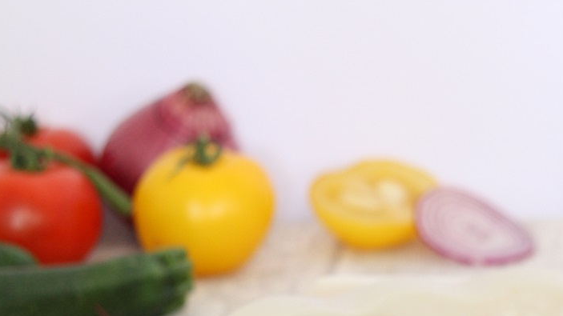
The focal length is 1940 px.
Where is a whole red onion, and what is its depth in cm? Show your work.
Location: (163, 132)
Edges: (100, 165), (218, 104)
Span in the image = sqrt((218 - 100)^2 + (165 - 104)^2) = 133 px
Physical span: about 7.1 cm
Distance from the camera = focal length * physical span / span in the image = 1940 * 7.1 / 133 = 103.6 cm
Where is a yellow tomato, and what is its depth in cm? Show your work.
Location: (203, 206)
Edges: (134, 192), (271, 218)
Span in the image = sqrt((271 - 134)^2 + (218 - 192)^2) = 139 px
Physical span: about 7.1 cm
Distance from the camera = focal length * physical span / span in the image = 1940 * 7.1 / 139 = 99.1 cm
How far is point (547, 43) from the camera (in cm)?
104.7
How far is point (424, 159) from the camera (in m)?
1.073
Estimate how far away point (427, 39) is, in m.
1.051
